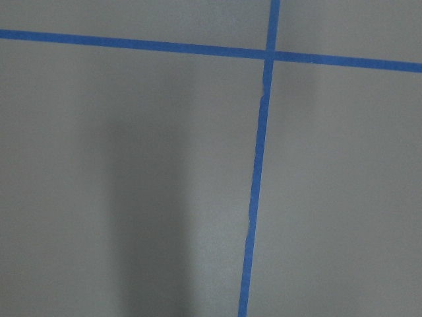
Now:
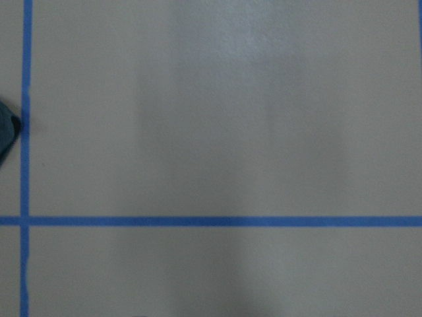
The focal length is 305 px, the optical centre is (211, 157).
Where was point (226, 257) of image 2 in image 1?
[95, 76]
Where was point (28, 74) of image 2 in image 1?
out of view
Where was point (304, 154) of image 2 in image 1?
out of view
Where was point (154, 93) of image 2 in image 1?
out of view
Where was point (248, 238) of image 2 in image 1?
[115, 60]
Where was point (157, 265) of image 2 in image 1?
[35, 79]
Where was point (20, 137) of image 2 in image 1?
out of view
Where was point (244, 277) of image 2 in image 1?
[109, 94]
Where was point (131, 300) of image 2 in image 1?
[11, 108]
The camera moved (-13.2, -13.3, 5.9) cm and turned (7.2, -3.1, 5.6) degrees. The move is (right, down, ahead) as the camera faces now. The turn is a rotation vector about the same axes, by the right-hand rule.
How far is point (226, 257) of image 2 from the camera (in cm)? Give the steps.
Match in image 1: (95, 76)
Lens distortion: small
Corrected for the turn = (95, 76) rotated by (-7.2, 3.1, -5.6) degrees = (111, 127)
Disparity in y = 127 - 257 = -130 px
Pixels from centre = 127 - 157 = -30 px
Depth = (focal length * move down - pixels from centre * move ahead) / disparity = (305 * (-13.3) - (-30) * 5.9) / (-130) = (-4056.5 - (-177)) / (-130) = -3879.5 / (-130) = 29.8 cm
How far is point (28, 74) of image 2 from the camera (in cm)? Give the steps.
Match in image 1: out of view, so can't triangulate
Depth by eye: about 32.3 cm
